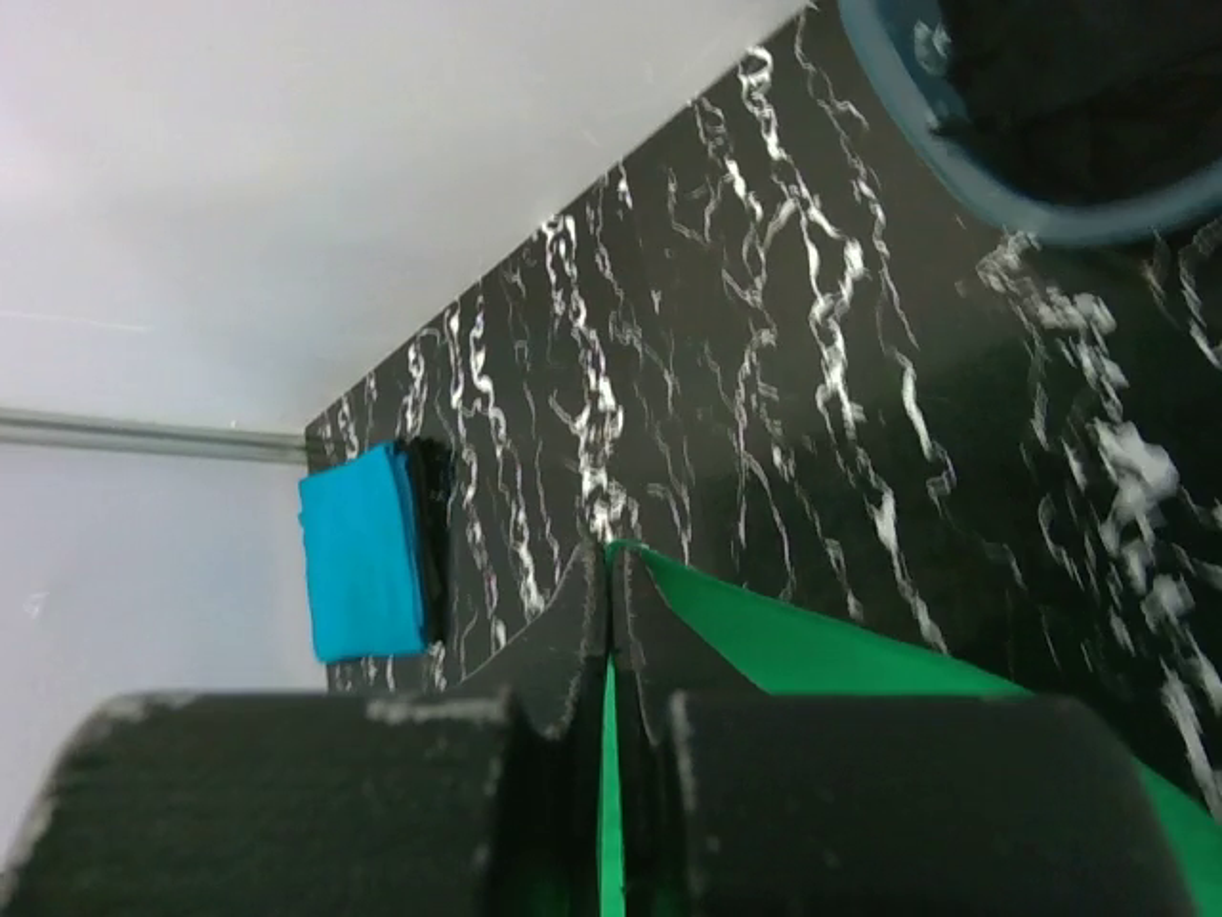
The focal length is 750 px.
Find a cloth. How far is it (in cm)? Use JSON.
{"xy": [358, 507], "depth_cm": 79.5}
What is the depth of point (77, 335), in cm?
67.1
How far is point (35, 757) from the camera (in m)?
0.72
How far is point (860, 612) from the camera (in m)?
0.44
